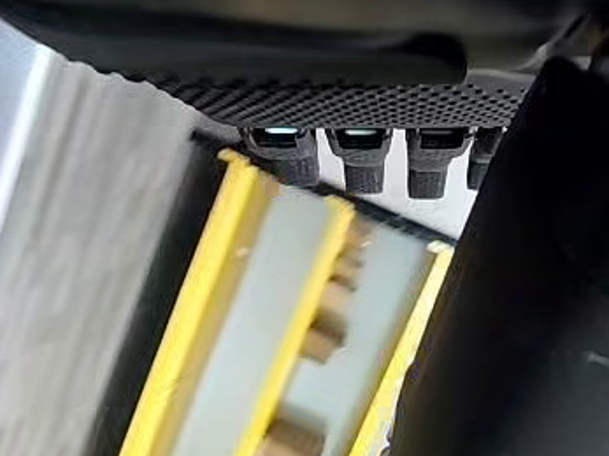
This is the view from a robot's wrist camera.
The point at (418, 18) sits 5.3 centimeters from the camera.
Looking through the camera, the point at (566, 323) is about 5.0 centimeters away.
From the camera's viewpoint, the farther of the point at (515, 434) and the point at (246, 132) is the point at (246, 132).
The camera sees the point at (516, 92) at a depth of 7.6 centimeters.
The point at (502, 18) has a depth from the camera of 5.0 centimeters.
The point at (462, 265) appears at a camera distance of 6.2 centimeters.
